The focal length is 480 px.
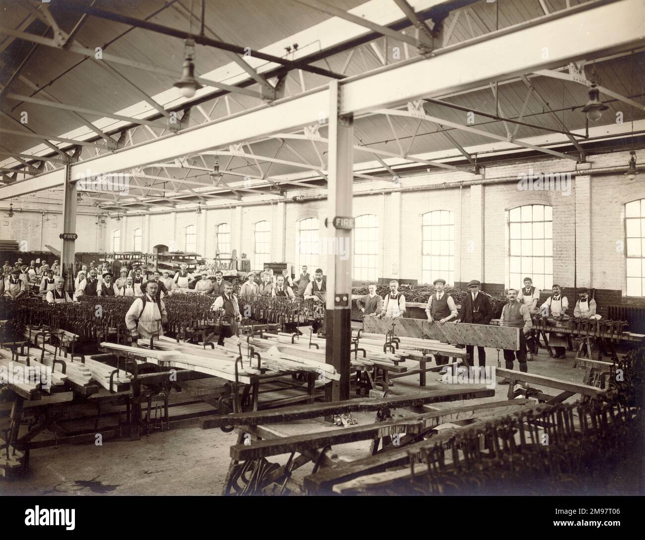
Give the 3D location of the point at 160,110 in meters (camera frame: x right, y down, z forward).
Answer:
(-3.03, -3.00, 9.03)

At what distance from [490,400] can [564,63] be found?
4.79 m

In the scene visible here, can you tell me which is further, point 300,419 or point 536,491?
point 300,419

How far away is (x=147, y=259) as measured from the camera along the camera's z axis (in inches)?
872

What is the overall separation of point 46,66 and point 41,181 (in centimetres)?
561

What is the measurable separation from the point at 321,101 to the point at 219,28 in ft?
7.96

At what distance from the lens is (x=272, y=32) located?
786 cm

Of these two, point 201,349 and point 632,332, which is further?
point 632,332

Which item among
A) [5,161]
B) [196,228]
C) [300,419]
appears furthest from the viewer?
[196,228]

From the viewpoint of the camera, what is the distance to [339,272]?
634cm

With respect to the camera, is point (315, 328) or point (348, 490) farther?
point (315, 328)

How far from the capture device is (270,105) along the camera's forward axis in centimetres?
770

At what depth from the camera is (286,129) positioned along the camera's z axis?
7.58 metres

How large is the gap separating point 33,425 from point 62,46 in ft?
15.5

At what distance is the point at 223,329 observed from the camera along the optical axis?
29.4 feet

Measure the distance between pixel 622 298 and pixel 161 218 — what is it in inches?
917

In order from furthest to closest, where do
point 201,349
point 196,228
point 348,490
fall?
point 196,228 → point 201,349 → point 348,490

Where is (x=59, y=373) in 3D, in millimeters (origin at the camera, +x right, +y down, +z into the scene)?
(-2922, 1154, 5352)

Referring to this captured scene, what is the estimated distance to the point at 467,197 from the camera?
49.0 ft

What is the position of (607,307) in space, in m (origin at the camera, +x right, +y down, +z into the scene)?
(7.10, 0.93, 12.01)

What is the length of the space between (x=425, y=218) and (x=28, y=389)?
13.4 metres

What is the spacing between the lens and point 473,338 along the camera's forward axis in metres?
8.70

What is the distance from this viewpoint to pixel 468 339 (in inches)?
345
